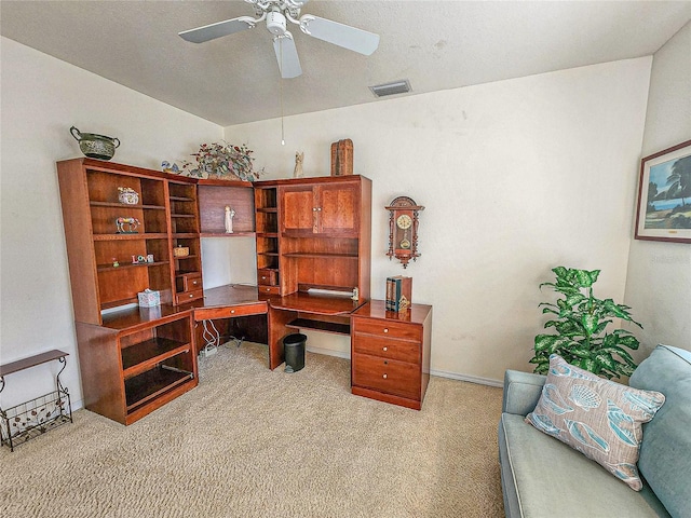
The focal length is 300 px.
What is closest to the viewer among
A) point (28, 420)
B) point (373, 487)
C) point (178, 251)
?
point (373, 487)

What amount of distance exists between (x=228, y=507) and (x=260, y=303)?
5.47 ft

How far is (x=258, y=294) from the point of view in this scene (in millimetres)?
3338

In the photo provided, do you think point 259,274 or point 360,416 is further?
point 259,274

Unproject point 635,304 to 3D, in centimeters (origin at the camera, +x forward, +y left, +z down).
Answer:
(222, -213, 34)

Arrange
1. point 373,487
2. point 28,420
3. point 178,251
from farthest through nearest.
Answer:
point 178,251, point 28,420, point 373,487

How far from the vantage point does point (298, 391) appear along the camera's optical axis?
278 centimetres

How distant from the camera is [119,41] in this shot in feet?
6.74

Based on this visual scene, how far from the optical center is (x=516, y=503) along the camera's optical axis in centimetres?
120

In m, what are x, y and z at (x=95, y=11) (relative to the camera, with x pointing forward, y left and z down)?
(1.76, 1.46, -1.45)

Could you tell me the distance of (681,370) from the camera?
1334 mm

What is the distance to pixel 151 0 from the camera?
1.68 metres

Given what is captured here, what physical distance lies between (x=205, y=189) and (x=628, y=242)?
376 cm

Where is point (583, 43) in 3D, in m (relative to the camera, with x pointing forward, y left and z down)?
(2.02, -1.59, -1.44)

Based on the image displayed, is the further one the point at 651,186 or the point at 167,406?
the point at 167,406

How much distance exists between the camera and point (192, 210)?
3.08 meters

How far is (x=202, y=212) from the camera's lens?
3086 millimetres

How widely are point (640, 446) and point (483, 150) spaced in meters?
2.24

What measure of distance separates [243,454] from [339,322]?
62.3 inches

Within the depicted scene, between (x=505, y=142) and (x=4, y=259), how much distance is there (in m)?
3.91

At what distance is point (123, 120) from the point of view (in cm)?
272

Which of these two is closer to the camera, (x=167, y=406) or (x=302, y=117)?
(x=167, y=406)

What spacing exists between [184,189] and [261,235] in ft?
2.94
